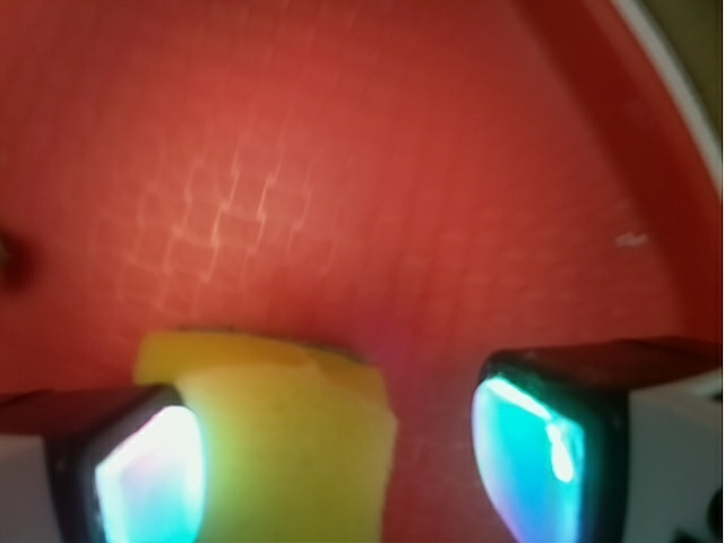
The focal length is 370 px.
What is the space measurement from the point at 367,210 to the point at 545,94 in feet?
0.205

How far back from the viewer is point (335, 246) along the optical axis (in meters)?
0.091

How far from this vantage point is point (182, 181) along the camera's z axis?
0.279 feet

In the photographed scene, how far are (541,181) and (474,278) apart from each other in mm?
34

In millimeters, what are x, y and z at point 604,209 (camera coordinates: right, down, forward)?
(75, -19, 103)

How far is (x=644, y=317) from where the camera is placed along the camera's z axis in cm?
10.5

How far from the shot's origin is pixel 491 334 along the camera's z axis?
0.098 metres

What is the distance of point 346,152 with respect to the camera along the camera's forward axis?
0.091 metres

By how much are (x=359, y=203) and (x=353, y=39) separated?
0.042 m

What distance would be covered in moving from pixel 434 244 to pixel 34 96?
10.2 cm

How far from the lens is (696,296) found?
9.9 centimetres

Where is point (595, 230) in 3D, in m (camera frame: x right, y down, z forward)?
(0.072, -0.013, 0.102)

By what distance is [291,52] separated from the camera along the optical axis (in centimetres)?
8.9

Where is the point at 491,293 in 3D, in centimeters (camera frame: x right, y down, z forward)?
(3.9, 0.4, 9.8)

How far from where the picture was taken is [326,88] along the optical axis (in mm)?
90

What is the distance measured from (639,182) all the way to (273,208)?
101mm

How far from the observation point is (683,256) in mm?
98
